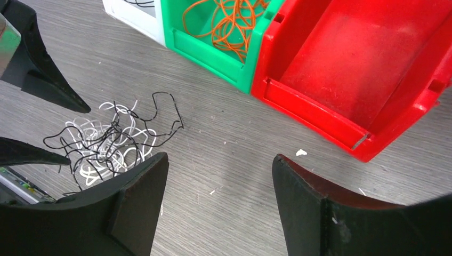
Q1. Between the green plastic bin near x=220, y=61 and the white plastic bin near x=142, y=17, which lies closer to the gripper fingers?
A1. The green plastic bin.

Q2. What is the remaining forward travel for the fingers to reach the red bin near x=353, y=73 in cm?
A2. 10.7 centimetres.

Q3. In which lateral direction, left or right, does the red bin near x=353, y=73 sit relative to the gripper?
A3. Right.

